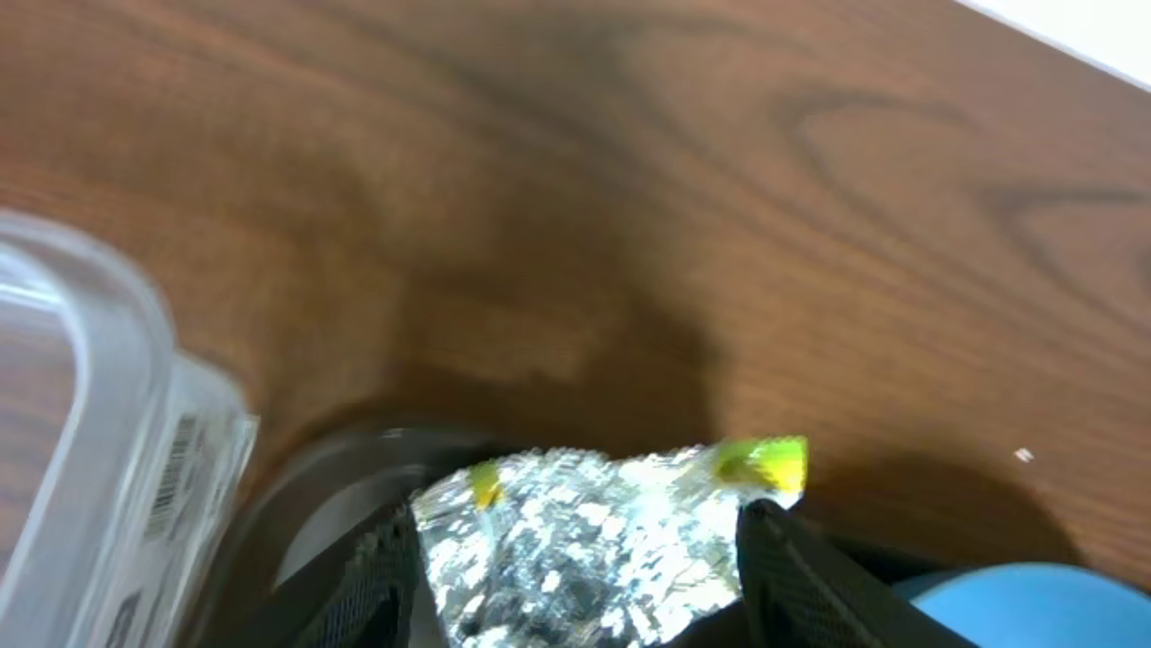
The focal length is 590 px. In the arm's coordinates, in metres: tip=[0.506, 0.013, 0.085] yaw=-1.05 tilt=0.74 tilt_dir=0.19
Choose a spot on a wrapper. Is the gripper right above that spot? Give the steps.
Wrapper: pixel (578, 542)
Spot straight below the gripper: (511, 506)
Error right in the picture ≈ 0.016 m
Error up in the picture ≈ -0.009 m
Picture right, in the arm's axes = (cos(yaw), sin(yaw)) = (cos(-1.05), sin(-1.05)) = (0.498, -0.867)
Picture up, in the arm's axes = (-sin(yaw), cos(yaw)) = (0.867, 0.498)
Move = error right × picture right + error up × picture up = 0.016 × (0.498, -0.867) + (-0.009) × (0.867, 0.498) = (0.000, -0.018) m
Target = tip + move = (0.506, 0.013) + (0.000, -0.018) = (0.506, -0.005) m
Distance to move = √(0.000² + (-0.018)²) = 0.018 m
Lined up (within 0.02 m)? 0.018 < 0.02, so yes
